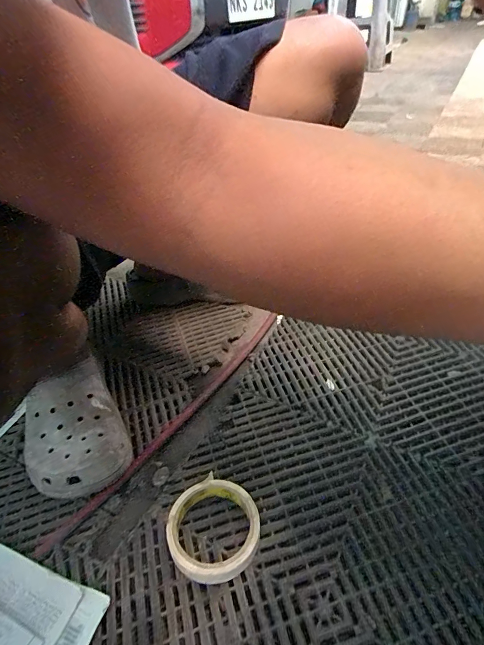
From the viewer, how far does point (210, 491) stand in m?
0.406

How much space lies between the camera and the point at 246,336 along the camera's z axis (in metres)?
0.643

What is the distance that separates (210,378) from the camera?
0.563 meters

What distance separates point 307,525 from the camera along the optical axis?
0.386 m

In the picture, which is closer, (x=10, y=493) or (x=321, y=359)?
(x=10, y=493)

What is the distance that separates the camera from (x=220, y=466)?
1.469ft

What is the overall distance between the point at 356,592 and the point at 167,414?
30.9 centimetres

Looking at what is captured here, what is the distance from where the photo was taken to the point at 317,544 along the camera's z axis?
0.371 metres

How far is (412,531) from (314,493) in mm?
104

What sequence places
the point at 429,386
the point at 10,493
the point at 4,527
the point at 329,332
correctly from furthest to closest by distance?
the point at 329,332, the point at 429,386, the point at 10,493, the point at 4,527

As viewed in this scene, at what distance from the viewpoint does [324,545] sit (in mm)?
370

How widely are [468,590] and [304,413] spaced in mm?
242

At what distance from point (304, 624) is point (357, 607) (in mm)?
52

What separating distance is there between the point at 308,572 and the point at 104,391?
1.065ft

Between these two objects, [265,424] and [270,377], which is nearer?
[265,424]

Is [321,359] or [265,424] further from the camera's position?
[321,359]

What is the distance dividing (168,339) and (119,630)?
0.408 metres

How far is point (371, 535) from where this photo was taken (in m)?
0.376

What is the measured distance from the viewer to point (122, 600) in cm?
33.1

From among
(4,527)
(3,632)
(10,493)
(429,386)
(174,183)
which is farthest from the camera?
(429,386)

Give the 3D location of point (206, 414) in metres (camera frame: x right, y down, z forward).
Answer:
(-0.050, 0.130, 0.512)

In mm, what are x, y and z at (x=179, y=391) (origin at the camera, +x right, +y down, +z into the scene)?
(-95, 105, 549)

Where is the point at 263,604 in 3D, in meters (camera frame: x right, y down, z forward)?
(0.020, 0.257, 0.329)
